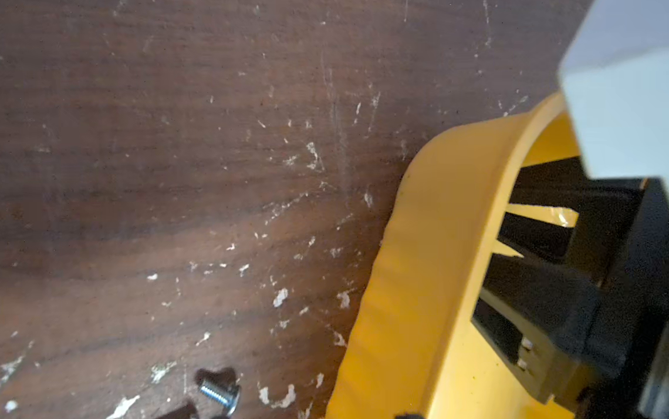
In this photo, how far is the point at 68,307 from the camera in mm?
123

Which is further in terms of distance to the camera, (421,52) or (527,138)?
(421,52)

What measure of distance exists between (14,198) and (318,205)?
105 millimetres

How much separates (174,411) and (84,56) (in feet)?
0.395

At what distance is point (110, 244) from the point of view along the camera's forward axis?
0.128m

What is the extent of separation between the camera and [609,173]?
75 millimetres

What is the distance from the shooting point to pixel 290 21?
0.498 ft

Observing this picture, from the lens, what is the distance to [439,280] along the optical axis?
136mm

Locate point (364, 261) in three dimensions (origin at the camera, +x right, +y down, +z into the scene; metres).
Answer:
(0.013, 0.022, 0.182)

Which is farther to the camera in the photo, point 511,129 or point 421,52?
point 421,52

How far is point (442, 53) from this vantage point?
0.192 meters

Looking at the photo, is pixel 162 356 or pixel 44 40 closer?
pixel 44 40

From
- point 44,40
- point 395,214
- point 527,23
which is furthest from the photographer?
point 527,23

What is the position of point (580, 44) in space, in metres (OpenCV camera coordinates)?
(0.042, -0.027, 0.072)

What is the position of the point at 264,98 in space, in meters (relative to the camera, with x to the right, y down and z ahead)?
(-0.027, -0.040, 0.150)

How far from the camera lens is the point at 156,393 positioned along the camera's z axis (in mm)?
141

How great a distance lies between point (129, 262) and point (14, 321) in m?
0.036

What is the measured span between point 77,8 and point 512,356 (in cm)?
17.8

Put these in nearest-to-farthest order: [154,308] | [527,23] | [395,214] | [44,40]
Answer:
[44,40]
[154,308]
[395,214]
[527,23]

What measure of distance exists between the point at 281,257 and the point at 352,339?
48 mm

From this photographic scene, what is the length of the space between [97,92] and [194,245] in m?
0.057

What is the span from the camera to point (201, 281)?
0.475 ft

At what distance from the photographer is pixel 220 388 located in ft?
0.485
